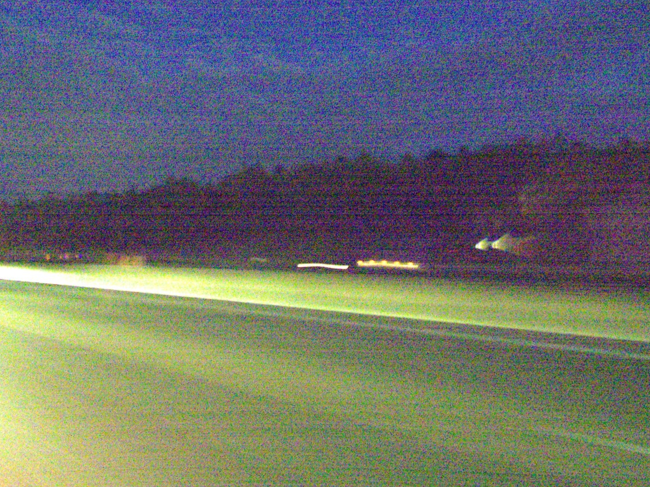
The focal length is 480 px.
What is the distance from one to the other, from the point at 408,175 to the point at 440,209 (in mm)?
3652

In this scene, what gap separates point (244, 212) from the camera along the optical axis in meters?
49.4

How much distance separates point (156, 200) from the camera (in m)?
65.5

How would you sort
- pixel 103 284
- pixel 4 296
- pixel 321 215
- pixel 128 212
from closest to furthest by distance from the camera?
pixel 4 296 → pixel 103 284 → pixel 321 215 → pixel 128 212

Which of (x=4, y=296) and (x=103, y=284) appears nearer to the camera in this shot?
(x=4, y=296)

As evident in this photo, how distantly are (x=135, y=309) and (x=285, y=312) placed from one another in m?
3.72

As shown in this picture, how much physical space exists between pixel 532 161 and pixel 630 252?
1116cm

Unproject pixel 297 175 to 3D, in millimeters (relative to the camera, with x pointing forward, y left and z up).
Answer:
(46581, 2753, 6419)

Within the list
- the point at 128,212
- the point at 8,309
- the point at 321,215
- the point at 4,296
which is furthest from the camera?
the point at 128,212

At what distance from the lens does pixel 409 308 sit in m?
9.85

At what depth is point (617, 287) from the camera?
814 centimetres

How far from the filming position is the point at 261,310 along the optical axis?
1094cm

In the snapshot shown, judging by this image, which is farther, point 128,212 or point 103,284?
point 128,212

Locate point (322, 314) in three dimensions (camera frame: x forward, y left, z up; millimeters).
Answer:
(10428, 73, -1466)

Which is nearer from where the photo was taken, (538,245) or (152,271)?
(152,271)

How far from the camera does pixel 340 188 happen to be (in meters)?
42.2

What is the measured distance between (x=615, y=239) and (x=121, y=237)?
49.6m

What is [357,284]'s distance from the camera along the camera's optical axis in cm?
1067

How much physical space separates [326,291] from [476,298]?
3267 mm

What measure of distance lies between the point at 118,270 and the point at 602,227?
2748 centimetres

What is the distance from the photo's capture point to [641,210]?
30334 mm

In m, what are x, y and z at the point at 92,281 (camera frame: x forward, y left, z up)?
(16.80, 8.51, -1.34)

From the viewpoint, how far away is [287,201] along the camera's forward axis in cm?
4525
